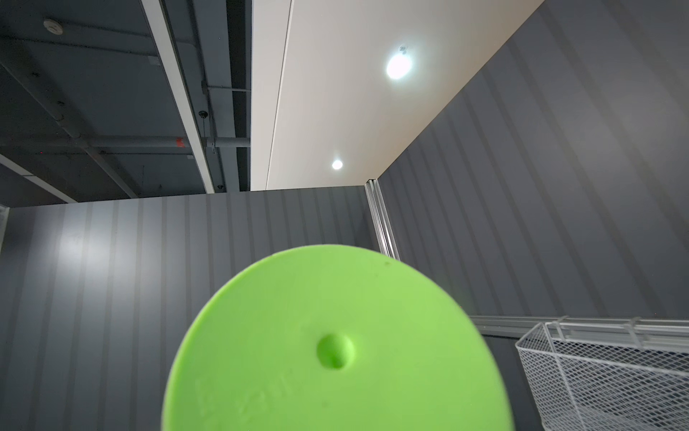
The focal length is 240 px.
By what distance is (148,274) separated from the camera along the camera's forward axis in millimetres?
628

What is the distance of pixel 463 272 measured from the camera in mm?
599

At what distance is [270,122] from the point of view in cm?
63.5

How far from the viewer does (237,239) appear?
2.384 ft

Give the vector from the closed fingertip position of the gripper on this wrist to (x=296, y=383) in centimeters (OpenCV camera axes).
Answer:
(-0.7, -1.3, -3.9)

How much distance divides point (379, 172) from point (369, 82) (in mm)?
374

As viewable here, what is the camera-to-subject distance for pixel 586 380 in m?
0.294

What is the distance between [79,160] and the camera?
285.0 centimetres

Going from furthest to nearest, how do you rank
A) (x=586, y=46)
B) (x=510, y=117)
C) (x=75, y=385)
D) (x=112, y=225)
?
(x=112, y=225) → (x=75, y=385) → (x=510, y=117) → (x=586, y=46)

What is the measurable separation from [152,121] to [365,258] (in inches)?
121.91

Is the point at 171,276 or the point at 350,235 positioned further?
the point at 350,235

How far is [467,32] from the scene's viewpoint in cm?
45.4

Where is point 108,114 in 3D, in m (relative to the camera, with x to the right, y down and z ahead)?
(-2.123, -0.849, 2.293)

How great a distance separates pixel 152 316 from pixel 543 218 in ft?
2.868

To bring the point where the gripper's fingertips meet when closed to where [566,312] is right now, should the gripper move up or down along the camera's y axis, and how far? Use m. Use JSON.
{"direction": "down", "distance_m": 0.113}

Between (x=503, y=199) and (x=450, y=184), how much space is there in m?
0.137

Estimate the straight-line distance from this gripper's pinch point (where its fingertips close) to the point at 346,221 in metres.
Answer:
0.772

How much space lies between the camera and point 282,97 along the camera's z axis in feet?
1.806

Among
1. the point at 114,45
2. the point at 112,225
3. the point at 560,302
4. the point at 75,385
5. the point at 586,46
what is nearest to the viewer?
the point at 586,46

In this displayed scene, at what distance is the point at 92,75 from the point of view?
6.665ft

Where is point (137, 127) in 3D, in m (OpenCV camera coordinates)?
(-1.975, -0.787, 2.451)

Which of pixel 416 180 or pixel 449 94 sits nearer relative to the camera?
pixel 449 94

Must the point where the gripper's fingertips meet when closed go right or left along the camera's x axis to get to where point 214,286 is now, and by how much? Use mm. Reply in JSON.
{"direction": "left", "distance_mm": 322}

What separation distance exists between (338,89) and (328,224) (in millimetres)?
421

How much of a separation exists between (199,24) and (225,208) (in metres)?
1.911

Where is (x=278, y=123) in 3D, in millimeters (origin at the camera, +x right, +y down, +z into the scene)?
(-138, -209, 623)

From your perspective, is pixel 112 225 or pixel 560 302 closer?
pixel 560 302
